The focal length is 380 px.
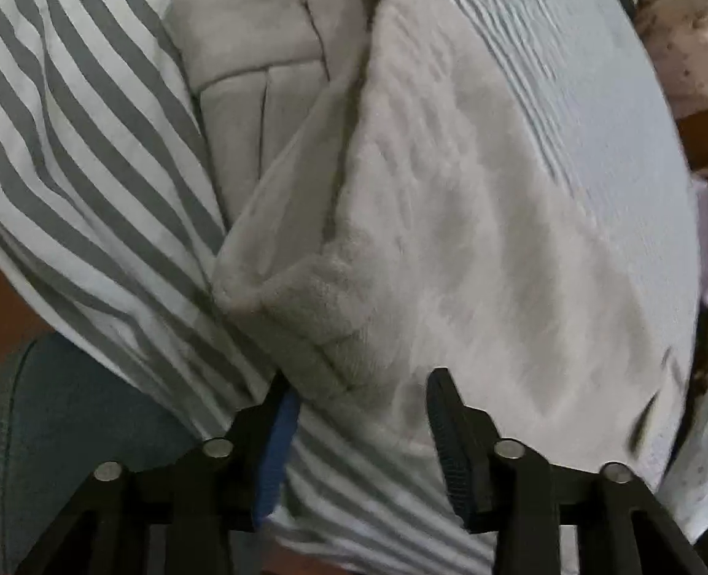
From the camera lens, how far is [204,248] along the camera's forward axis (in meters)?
0.136

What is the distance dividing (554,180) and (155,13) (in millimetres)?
291

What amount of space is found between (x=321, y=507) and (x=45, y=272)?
6.32 inches

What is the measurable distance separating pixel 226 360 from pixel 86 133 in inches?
4.23

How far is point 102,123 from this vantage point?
0.375ft

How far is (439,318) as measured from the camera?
0.170 meters

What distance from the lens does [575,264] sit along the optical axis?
245 millimetres

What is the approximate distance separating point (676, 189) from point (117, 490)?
116.5 cm

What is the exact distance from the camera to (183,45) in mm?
123

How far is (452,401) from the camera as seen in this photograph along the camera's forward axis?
0.100 m

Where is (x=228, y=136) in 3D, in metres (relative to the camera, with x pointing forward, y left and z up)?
(0.131, 0.048, 0.058)

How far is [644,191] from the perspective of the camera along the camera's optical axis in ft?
1.499

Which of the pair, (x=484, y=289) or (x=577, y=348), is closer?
(x=484, y=289)

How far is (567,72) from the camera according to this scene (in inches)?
12.55

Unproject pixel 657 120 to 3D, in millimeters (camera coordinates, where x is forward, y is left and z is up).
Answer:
(678, -792, 431)

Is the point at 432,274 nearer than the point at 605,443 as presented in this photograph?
Yes

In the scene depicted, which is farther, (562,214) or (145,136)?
(562,214)
